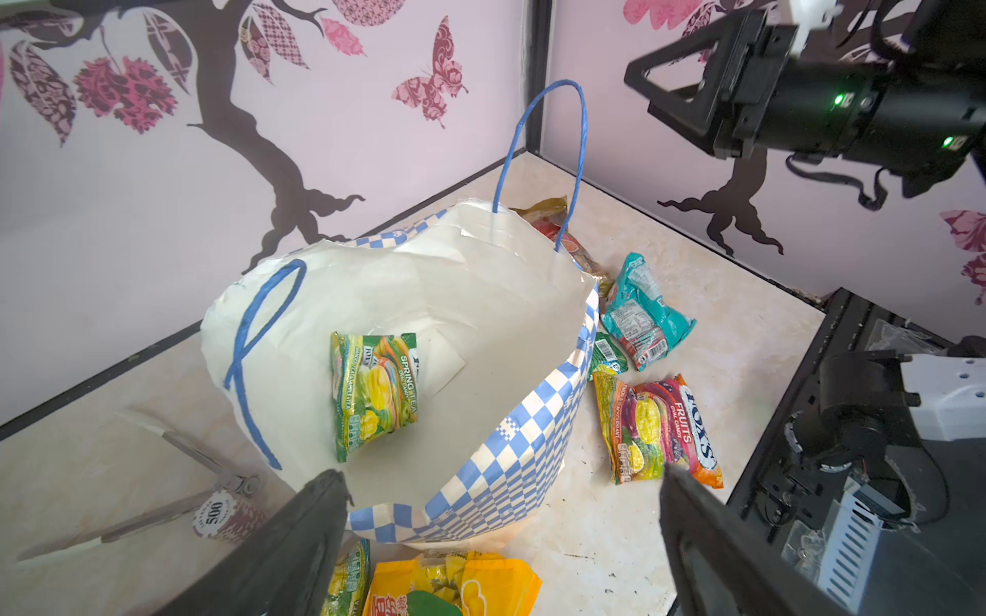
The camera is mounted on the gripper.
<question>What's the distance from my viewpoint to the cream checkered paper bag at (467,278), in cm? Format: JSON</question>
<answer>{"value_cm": 43.4}</answer>
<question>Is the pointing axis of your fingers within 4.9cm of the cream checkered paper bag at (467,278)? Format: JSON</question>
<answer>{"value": false}</answer>
